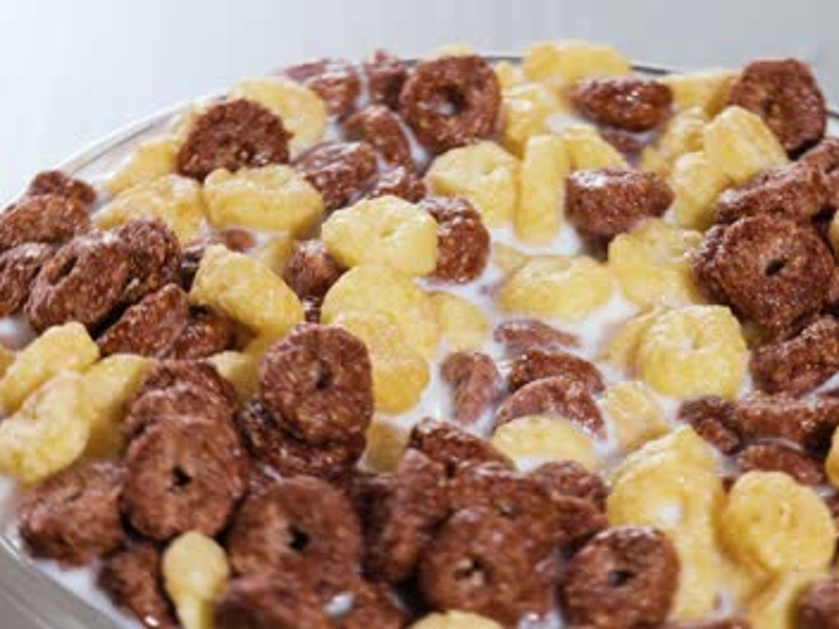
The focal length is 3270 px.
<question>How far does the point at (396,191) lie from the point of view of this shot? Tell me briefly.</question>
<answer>43.5 cm, roughly.</answer>
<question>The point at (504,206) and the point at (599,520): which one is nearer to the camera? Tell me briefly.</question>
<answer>The point at (599,520), I think.</answer>
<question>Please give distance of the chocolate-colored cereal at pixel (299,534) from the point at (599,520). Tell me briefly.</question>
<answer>Just about 3.5 cm.</answer>
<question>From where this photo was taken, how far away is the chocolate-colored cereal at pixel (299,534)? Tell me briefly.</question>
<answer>Close to 36.7 cm.</answer>
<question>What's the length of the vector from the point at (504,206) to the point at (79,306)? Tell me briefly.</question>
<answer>Straight line: 6.2 cm.</answer>
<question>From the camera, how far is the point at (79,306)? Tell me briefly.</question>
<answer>Estimated at 40.4 cm.</answer>
